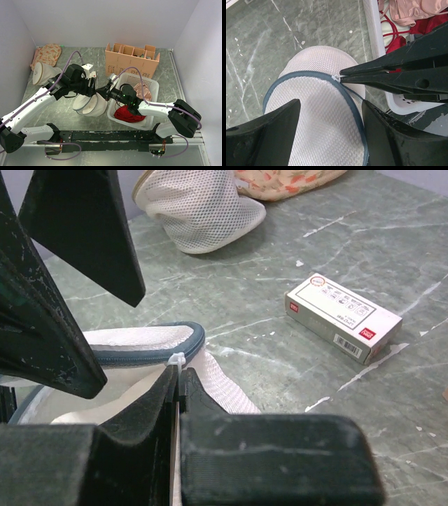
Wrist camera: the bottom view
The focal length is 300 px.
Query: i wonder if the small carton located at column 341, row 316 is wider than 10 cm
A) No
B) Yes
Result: A
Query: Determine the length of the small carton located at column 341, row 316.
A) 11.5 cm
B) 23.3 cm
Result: A
